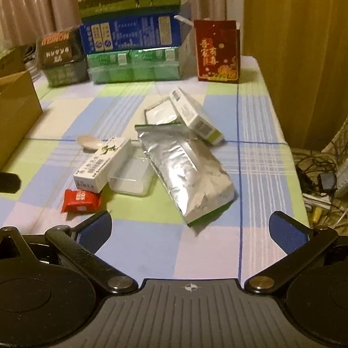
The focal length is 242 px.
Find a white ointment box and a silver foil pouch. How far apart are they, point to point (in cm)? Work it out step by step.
White ointment box: at (102, 164), depth: about 34.0 cm
Silver foil pouch: at (187, 170), depth: about 30.7 cm
Gap in the image plane: about 12.6 cm
Depth gap = 34.0 - 30.7 = 3.3 cm
Straight-line distance = sqrt(gap in the image plane^2 + depth gap^2) = sqrt(12.6^2 + 3.3^2) = 13.0 cm
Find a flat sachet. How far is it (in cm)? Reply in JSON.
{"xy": [158, 112], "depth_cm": 44.5}
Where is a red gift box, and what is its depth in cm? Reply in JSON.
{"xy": [219, 51], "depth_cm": 53.4}
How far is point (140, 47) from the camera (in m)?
0.58
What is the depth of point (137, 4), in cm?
49.2
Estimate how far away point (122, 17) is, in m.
0.52
